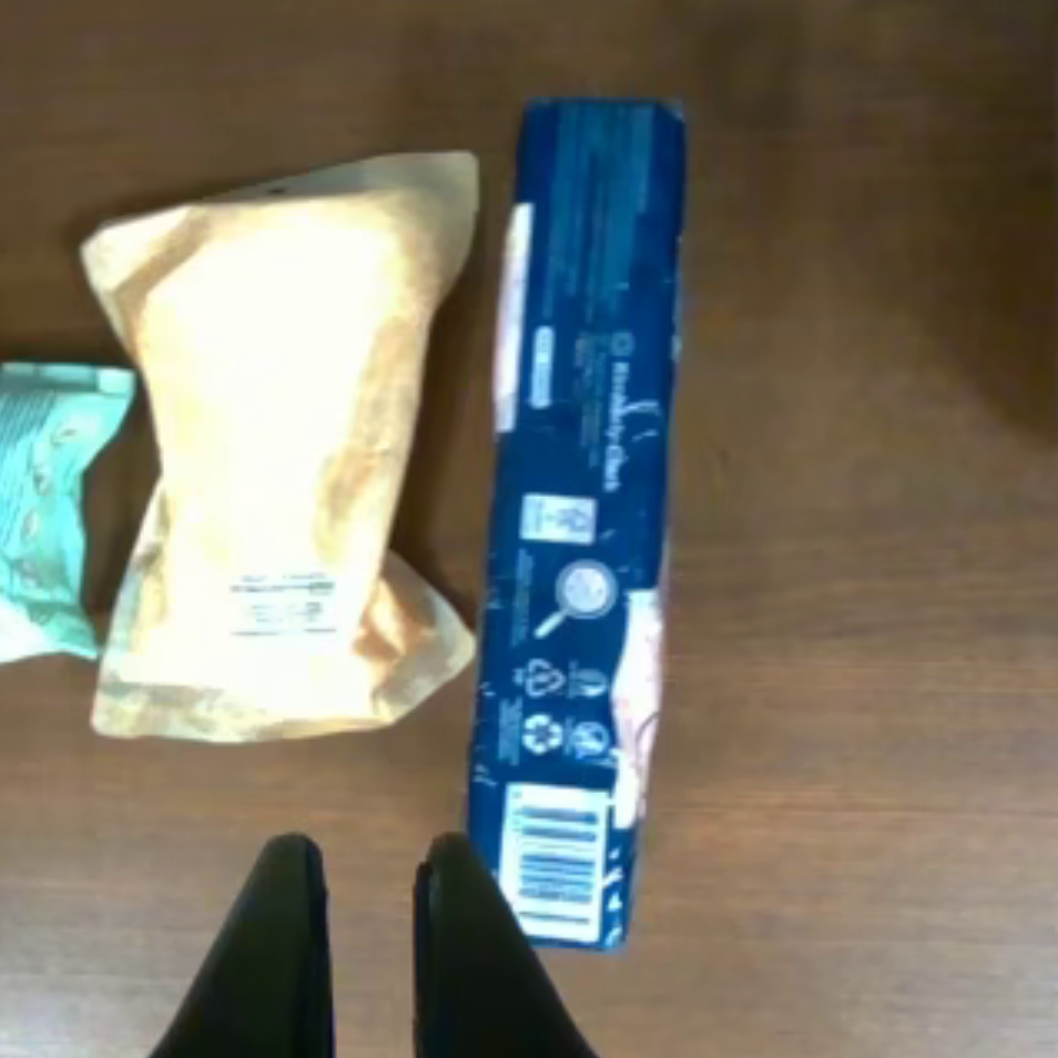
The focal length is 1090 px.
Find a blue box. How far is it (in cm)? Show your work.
Position in the image: (590, 341)
Edge pixels: (551, 943), (604, 100)
Size in pixels = √((604 - 551)² + (943 - 100)²) = 845 px
Physical size ≈ 26.3 cm
Depth = focal length × physical size / size in pixels = 1090 × 26.3 / 845 = 33.9 cm
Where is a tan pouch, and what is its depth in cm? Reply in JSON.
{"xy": [271, 287], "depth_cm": 40.1}
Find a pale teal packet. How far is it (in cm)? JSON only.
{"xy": [34, 410], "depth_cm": 41.2}
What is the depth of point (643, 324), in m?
0.338
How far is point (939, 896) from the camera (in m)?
0.381
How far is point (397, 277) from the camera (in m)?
0.400
